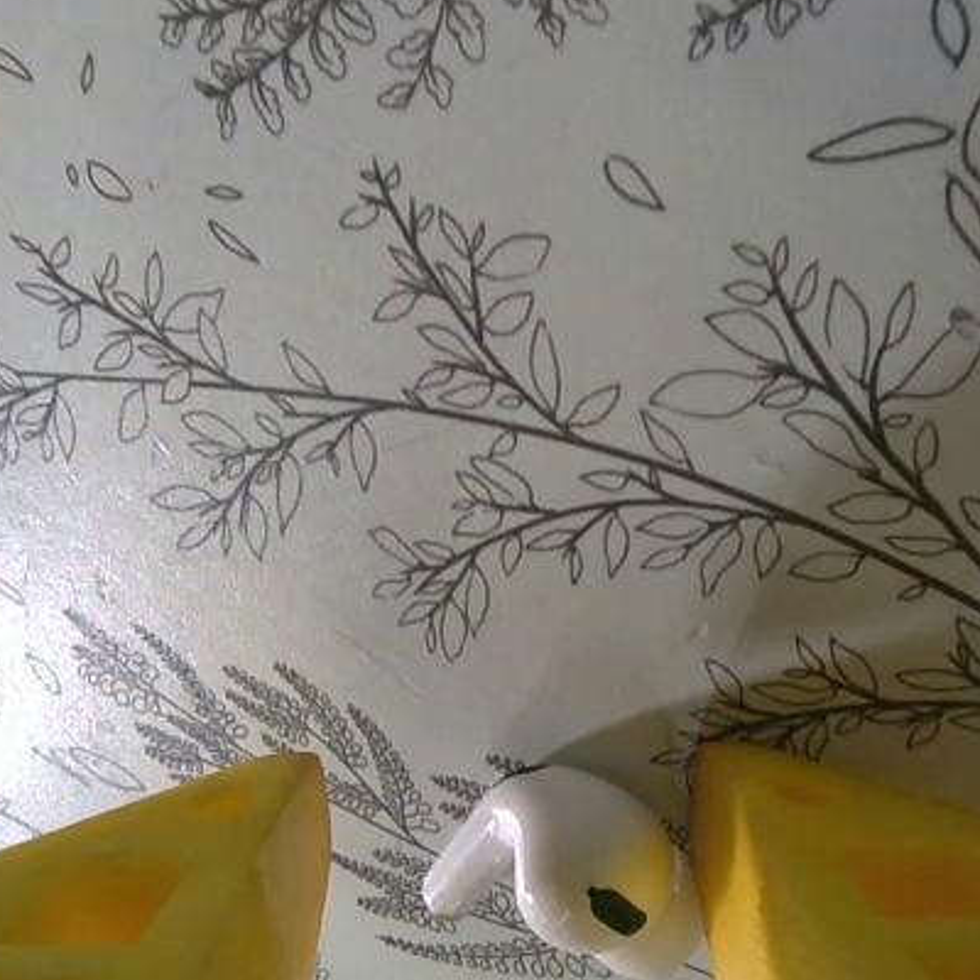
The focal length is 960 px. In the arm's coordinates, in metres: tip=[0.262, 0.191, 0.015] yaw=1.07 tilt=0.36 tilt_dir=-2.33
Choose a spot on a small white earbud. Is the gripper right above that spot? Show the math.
Small white earbud: pixel (603, 885)
Spot straight below the gripper: (520, 777)
Error right in the image ≈ 0.010 m
Error up in the image ≈ -0.008 m
Image right, in the arm's axes = (cos(yaw), sin(yaw)) = (cos(1.07), sin(1.07)) = (0.480, 0.877)
Image up, in the arm's axes = (-sin(yaw), cos(yaw)) = (-0.877, 0.480)
Move = error right × image right + error up × image up = 0.010 × (0.480, 0.877) + (-0.008) × (-0.877, 0.480) = (0.012, 0.005) m
Target = tip + move = (0.262, 0.191) + (0.012, 0.005) = (0.274, 0.196) m
Length of the move = √(0.012² + 0.005²) = 0.013 m
Lined up (within 0.02 m)? 0.013 < 0.02, so yes
